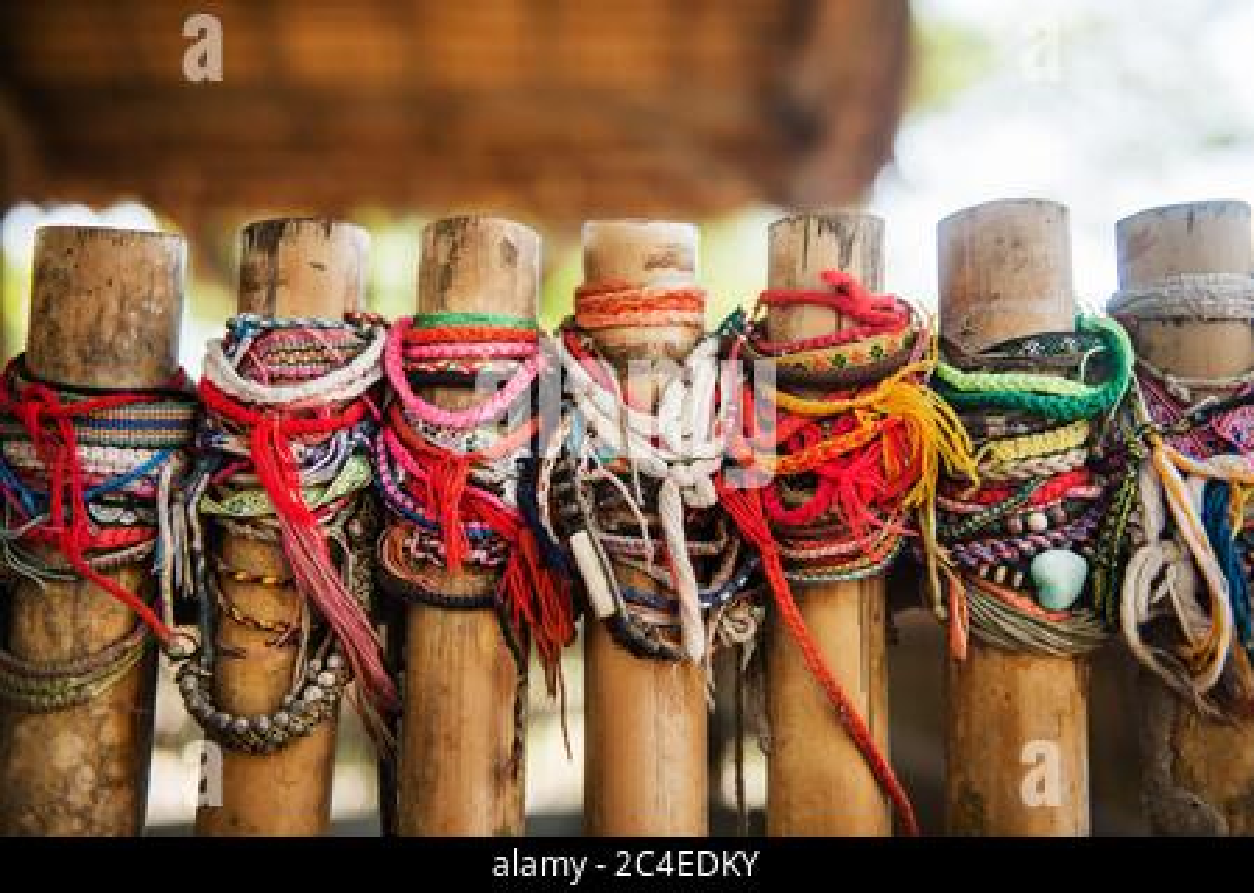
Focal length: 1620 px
Question: Can you estimate how wide the bamboo post near <1001, 682> actually is?
Answer: Around 2.2 in, I'd say.

Question: What distance is the bamboo post near <1001, 682> from the camera at?
Answer: It's about 27.7 in away.

Question: What distance is there between the bamboo post near <1001, 682> and the red string near <808, 646>?
Answer: About 3.4 in apart.

Question: What's the red string near <808, 646>'s width?
Answer: Looks like 0.3 in.

